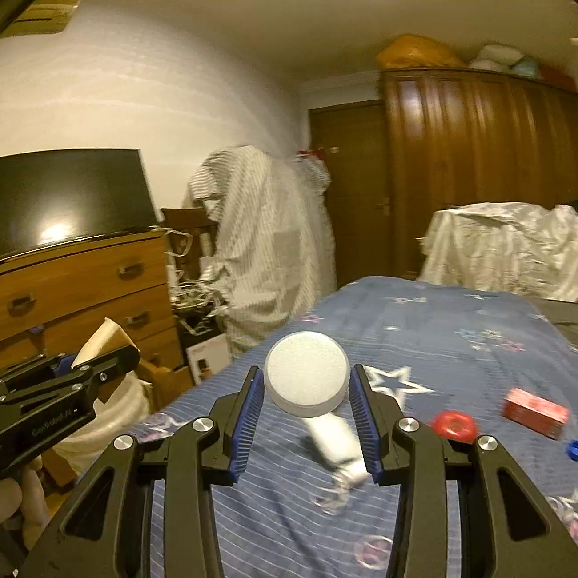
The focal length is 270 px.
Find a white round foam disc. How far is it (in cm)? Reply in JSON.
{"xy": [307, 370], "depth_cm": 11.4}
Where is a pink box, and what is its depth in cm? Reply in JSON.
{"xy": [524, 408], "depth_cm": 30.8}
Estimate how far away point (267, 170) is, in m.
1.49
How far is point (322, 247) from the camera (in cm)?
221.1
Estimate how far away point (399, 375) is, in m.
0.50
